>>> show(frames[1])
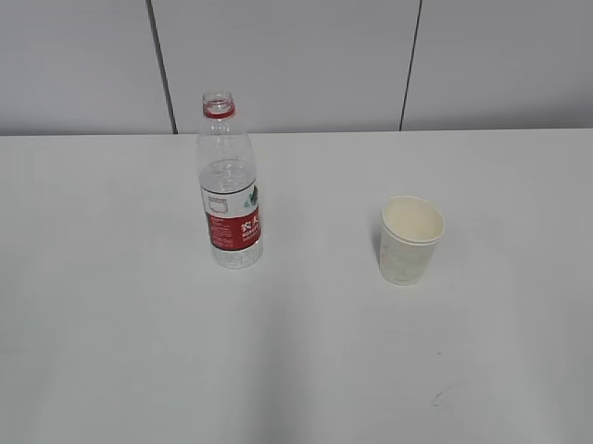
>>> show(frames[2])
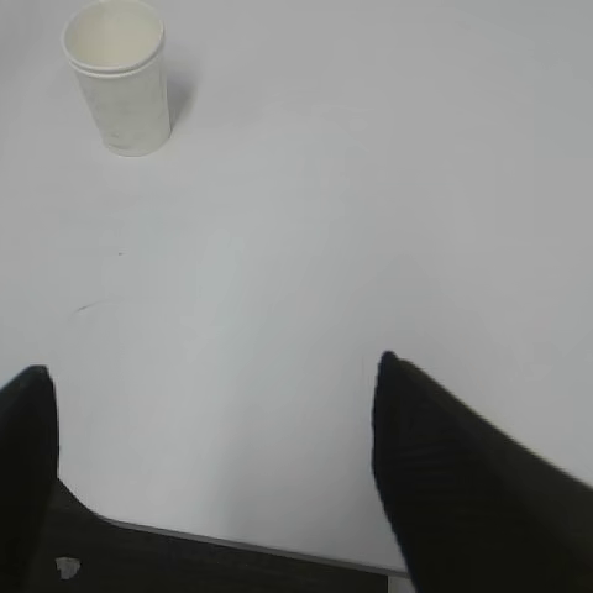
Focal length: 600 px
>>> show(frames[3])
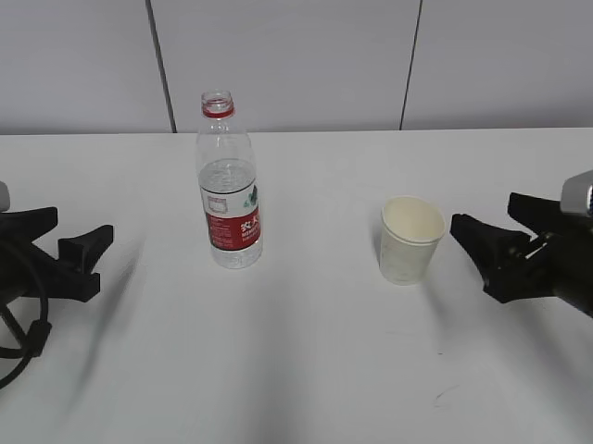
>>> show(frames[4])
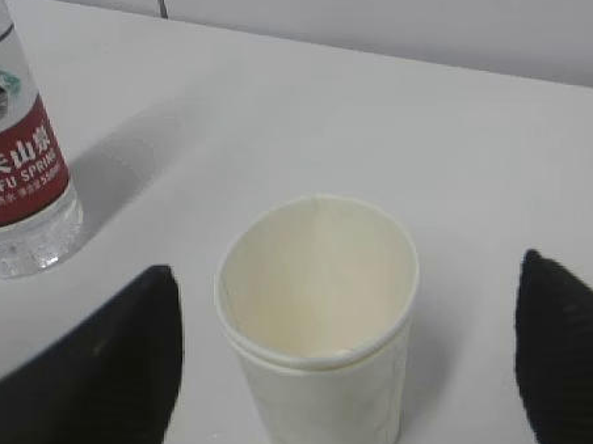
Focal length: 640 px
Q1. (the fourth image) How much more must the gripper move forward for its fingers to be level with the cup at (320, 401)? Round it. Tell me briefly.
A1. Around 2 in forward.

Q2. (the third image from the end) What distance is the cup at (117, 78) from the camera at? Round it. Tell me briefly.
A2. Maybe 15 in.

